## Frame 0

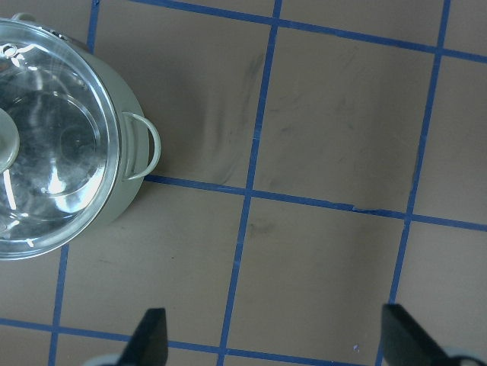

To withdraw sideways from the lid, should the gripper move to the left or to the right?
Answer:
right
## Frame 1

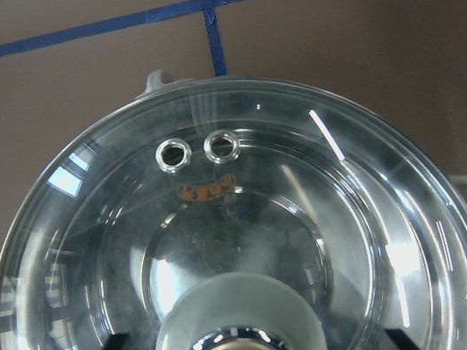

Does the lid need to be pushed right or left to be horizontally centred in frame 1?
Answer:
left
